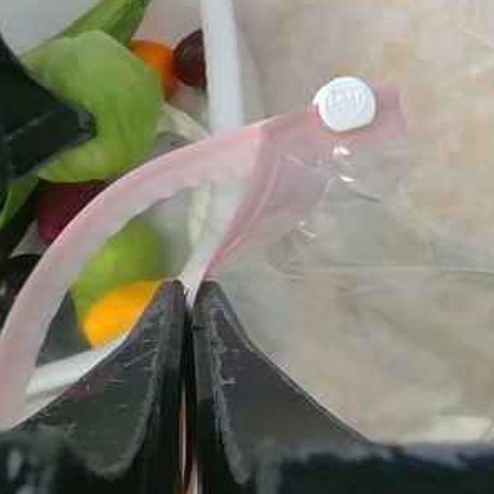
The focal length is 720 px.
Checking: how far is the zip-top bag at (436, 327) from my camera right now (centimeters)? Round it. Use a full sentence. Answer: Seen from the camera, the zip-top bag at (436, 327) lies at a depth of 38 centimeters.
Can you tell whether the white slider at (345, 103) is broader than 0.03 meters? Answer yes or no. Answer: No
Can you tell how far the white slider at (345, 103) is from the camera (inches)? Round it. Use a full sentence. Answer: The z-distance from the camera to the white slider at (345, 103) is 8 inches.
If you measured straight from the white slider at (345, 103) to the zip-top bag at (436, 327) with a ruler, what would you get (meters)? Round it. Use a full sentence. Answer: The real-world distance between the white slider at (345, 103) and the zip-top bag at (436, 327) is approximately 0.22 meters.
